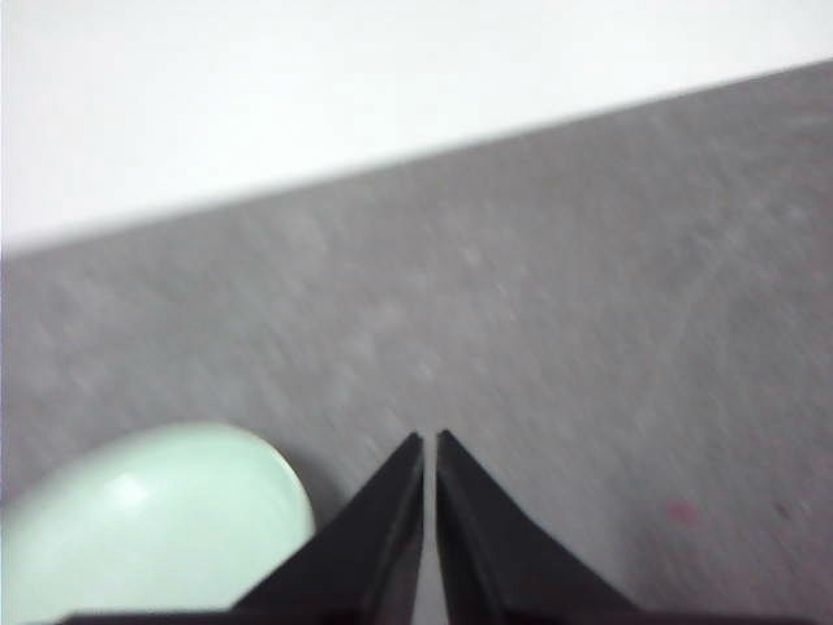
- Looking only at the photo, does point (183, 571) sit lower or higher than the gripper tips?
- Lower.
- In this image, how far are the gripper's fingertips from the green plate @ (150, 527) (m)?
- 0.263 m.
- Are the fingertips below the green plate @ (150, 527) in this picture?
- No.
